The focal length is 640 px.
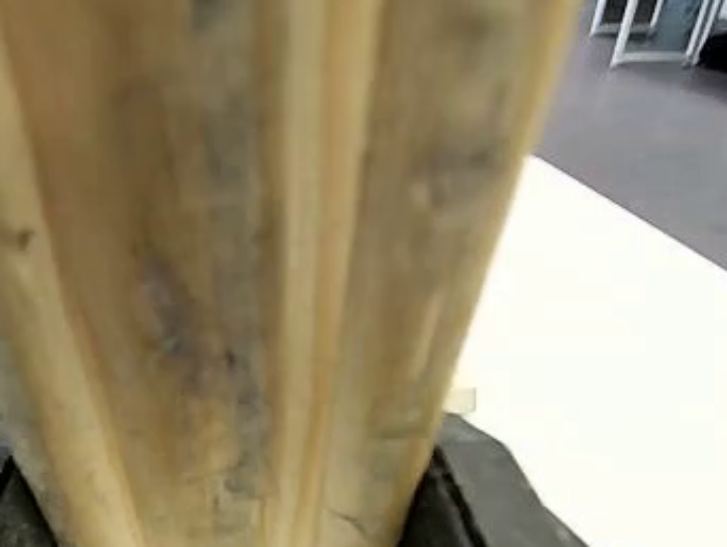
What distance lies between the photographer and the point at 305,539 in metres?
0.068

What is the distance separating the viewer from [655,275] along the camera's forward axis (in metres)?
0.477

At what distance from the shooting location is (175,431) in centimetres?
5.7

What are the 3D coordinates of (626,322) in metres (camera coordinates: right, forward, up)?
(0.151, 0.422, -0.032)

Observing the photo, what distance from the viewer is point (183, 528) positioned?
64 mm

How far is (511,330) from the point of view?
1.343ft

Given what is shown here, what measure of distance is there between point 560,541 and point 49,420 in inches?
1.91

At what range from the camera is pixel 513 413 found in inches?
13.29

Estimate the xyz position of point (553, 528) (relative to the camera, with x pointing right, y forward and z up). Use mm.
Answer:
(18, 62, -24)

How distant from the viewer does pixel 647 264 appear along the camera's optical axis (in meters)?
0.490

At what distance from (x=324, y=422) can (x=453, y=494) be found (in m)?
0.016

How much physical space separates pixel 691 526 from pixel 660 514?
0.038 ft

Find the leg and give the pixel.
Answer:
(196, 252)

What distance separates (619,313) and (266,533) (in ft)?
1.312

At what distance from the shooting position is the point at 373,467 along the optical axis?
6.4 centimetres

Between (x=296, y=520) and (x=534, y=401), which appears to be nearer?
(x=296, y=520)

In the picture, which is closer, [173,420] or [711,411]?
[173,420]
